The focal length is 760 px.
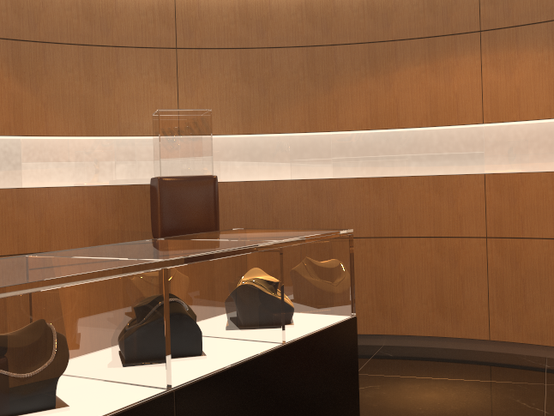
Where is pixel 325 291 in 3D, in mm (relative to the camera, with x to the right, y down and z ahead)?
(193, 331, 3037)

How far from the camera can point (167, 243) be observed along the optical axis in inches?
110

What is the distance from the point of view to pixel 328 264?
306 centimetres

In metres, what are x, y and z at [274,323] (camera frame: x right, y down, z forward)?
(-0.01, 0.41, 2.70)

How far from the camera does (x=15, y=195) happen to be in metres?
5.93

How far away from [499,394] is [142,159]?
3368 millimetres

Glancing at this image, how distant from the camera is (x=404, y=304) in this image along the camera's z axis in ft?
21.1

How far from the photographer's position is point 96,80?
20.5 feet

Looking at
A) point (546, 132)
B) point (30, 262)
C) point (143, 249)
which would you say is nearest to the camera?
point (30, 262)

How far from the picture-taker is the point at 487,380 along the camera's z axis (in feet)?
17.5

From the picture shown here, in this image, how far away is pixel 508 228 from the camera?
19.7ft

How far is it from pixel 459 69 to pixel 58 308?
4957mm

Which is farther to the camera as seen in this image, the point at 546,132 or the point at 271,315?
the point at 546,132

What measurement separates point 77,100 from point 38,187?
0.77 meters

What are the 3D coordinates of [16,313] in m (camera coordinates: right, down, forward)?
(-0.58, 0.24, 1.73)

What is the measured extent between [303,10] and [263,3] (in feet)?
1.14

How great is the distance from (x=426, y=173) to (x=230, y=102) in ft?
5.85

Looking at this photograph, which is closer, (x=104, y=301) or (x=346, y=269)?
(x=104, y=301)

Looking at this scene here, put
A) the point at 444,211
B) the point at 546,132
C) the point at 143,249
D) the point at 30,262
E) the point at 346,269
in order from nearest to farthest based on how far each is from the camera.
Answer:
the point at 30,262
the point at 143,249
the point at 346,269
the point at 546,132
the point at 444,211

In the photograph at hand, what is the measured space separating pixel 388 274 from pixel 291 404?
380 cm

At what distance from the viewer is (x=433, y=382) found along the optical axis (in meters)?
5.32

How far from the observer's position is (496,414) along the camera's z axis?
4575 mm

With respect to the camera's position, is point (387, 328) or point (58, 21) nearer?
point (58, 21)
